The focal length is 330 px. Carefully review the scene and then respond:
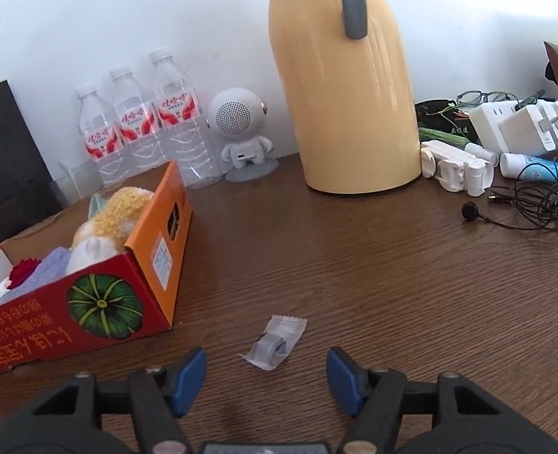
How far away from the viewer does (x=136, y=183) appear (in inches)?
15.09

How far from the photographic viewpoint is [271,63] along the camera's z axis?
1.537 feet

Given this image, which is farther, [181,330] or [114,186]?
[114,186]

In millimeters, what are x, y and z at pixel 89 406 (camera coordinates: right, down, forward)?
(-47, 43, 62)

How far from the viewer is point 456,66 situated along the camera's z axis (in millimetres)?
492

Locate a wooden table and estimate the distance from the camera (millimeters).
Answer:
(352, 268), 233 millimeters

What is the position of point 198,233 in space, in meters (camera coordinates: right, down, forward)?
(-0.089, 0.007, 0.351)

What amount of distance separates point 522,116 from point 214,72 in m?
0.43

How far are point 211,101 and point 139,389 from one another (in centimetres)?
47.9

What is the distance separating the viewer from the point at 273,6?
0.29 meters

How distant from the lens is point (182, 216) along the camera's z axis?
34.0 centimetres

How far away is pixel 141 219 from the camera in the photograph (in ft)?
0.74

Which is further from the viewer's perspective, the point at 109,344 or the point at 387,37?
the point at 387,37

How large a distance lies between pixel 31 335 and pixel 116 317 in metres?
0.09

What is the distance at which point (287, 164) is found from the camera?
484mm

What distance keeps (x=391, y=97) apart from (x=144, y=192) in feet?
0.84

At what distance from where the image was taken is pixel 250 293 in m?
0.24

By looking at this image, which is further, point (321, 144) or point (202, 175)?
point (202, 175)
